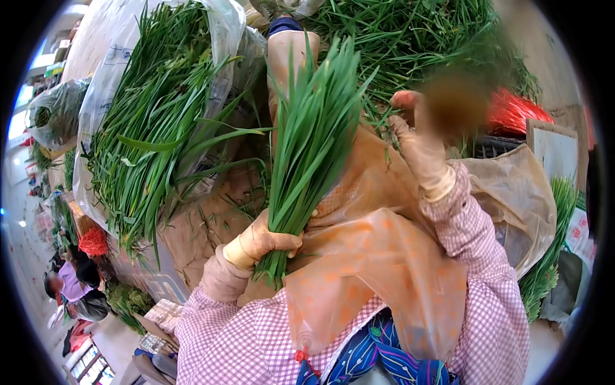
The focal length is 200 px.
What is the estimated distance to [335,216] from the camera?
30.1 centimetres

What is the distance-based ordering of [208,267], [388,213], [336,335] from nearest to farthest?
[336,335] → [388,213] → [208,267]

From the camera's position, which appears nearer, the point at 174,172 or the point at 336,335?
the point at 336,335

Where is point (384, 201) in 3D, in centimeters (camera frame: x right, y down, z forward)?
(14.9, 1.2, 33.2)

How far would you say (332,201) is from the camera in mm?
312

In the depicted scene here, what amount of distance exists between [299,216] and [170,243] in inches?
35.23

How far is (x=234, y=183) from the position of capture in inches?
26.08

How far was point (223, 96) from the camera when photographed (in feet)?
0.88

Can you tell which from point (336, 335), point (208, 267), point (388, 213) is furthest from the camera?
point (208, 267)

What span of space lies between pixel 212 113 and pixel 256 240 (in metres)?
0.21

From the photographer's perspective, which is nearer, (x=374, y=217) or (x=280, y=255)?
(x=374, y=217)

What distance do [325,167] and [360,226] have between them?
96 mm

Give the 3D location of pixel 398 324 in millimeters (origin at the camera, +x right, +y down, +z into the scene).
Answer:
(83, 111, 125)

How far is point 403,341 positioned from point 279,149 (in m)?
0.26

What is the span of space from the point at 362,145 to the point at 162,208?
37.4 cm

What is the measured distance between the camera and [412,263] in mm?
177

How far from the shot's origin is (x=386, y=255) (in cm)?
22.6

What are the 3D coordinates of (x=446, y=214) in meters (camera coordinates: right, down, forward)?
(0.187, 0.026, 0.203)

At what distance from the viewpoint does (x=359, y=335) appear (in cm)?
15.7

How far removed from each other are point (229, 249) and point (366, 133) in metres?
0.30

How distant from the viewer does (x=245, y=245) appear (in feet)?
0.93

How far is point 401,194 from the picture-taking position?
1.141 feet
